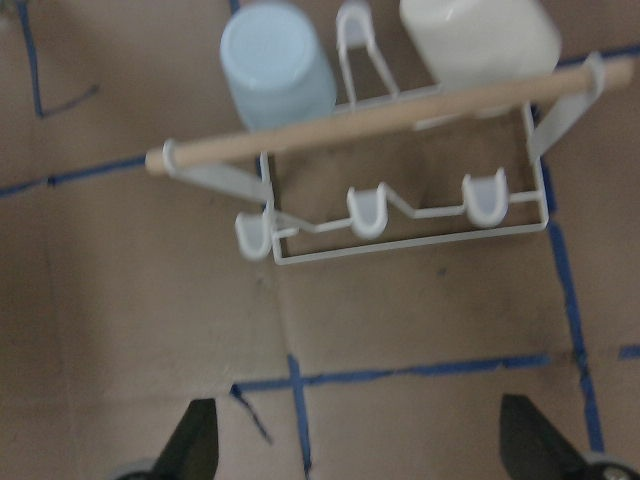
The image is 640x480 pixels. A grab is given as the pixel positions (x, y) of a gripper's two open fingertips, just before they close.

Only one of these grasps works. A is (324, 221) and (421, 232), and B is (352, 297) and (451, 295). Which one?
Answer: A

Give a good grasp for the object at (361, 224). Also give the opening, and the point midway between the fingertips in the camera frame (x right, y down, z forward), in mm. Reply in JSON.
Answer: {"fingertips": [[350, 228], [404, 203]], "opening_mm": 41, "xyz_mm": [37, -16, 315]}

